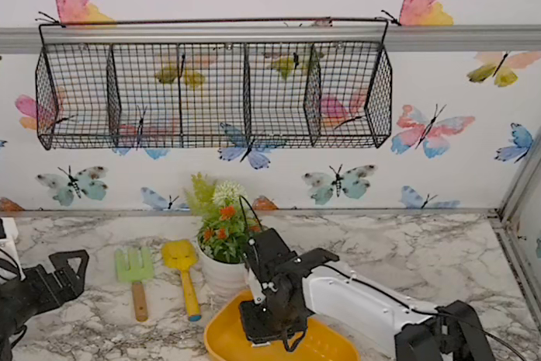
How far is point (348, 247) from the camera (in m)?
1.182
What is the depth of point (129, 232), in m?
1.209
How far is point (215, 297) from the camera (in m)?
1.100
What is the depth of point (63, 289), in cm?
79.8
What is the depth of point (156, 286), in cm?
111.7
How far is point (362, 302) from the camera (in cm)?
67.5
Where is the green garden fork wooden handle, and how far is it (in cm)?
(135, 268), 114.6 cm
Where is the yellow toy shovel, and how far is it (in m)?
(181, 255), 1.136 m
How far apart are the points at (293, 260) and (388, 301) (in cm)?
16.6
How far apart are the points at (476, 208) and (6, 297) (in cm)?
100.7
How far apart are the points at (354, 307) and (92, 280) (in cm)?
59.4
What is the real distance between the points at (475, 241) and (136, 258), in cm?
68.8
